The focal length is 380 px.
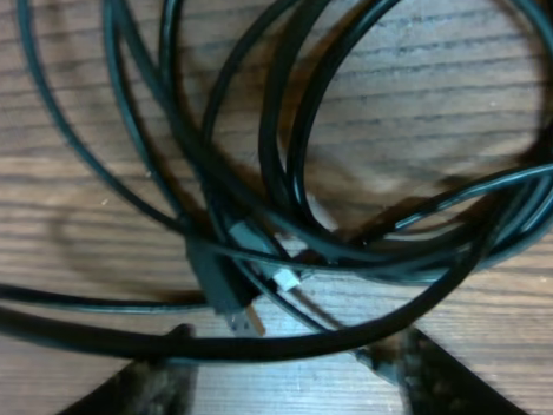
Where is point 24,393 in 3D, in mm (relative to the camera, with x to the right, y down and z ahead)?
(-109, 80, 171)

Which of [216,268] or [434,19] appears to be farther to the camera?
[216,268]

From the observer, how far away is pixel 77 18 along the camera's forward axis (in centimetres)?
11.3

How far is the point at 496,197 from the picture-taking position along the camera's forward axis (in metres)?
0.122

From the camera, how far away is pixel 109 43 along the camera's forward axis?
11.4 centimetres

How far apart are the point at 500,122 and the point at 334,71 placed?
5.4cm

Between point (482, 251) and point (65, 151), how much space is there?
0.136m

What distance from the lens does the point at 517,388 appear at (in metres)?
0.153

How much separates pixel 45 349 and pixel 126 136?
0.100m

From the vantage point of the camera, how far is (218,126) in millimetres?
121

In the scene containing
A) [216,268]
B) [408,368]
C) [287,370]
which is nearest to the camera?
[408,368]

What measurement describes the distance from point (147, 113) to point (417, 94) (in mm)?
83

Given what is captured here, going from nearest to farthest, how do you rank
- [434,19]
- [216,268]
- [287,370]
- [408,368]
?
[408,368], [434,19], [216,268], [287,370]

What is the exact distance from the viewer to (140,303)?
147 millimetres

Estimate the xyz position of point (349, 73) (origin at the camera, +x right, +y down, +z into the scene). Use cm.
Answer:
(2.2, -4.0, 11.2)

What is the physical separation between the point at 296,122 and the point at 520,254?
0.093m

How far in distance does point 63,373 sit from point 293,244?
0.115m

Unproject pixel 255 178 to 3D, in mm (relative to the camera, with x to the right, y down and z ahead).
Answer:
(-7, -9, 127)

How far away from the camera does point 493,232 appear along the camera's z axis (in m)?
0.116

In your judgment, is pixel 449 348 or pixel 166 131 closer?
pixel 166 131

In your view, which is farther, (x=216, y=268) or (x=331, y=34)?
(x=216, y=268)

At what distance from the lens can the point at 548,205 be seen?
0.116 m

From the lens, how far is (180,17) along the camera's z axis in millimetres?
110
